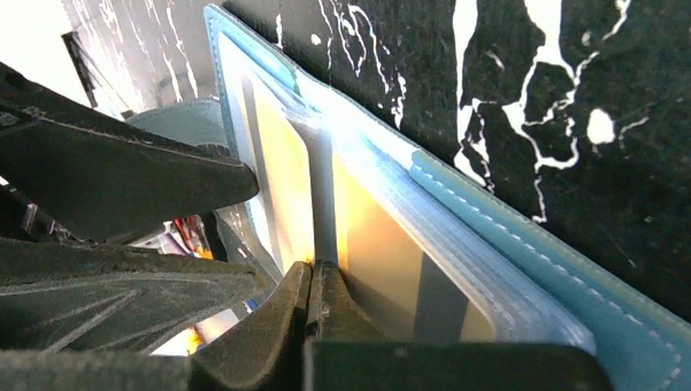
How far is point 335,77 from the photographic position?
0.391 ft

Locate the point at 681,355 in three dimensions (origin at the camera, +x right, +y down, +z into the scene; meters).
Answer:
(0.045, 0.022, 0.066)

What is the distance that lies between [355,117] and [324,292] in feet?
0.13

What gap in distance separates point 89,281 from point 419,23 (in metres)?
0.10

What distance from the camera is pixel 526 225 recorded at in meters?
0.08

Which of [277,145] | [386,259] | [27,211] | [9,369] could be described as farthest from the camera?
[27,211]

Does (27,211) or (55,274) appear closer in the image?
(55,274)

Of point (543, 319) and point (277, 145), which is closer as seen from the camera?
point (543, 319)

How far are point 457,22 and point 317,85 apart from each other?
48 millimetres

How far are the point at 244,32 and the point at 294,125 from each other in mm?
39

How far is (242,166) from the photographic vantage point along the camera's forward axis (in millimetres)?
178

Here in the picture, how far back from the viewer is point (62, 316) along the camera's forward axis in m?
0.14

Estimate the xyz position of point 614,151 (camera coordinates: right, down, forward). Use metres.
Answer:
(0.036, -0.006, 0.067)

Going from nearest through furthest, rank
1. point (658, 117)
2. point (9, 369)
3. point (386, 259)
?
point (9, 369) → point (658, 117) → point (386, 259)

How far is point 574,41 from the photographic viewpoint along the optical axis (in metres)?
0.07

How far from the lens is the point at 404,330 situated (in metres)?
0.11

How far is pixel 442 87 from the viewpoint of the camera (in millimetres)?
90

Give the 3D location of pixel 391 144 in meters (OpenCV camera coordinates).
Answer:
(0.010, -0.011, 0.105)

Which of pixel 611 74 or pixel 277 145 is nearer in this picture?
pixel 611 74

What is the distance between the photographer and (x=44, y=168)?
16.2cm

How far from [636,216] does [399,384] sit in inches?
2.05

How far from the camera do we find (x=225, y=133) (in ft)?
0.64

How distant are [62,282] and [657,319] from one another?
126 millimetres
